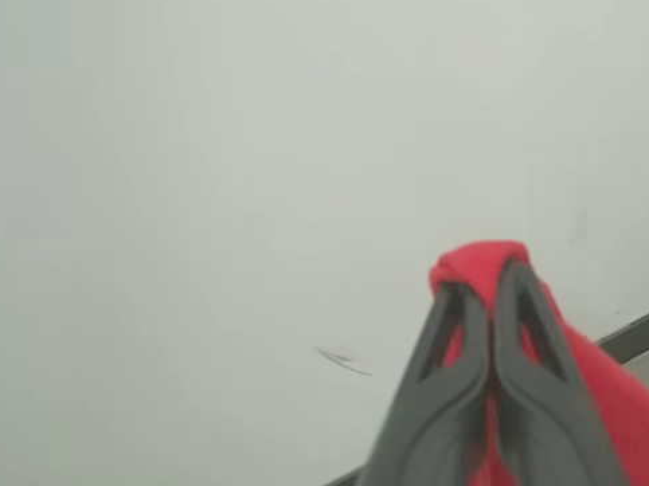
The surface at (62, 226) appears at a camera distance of 56 cm.
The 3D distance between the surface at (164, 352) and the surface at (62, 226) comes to 14 cm.
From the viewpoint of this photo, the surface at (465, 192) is 60 cm away.
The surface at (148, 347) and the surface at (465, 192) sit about 31 cm from each other.
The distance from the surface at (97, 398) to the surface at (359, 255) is 25 cm.
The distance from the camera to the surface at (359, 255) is 61 cm.
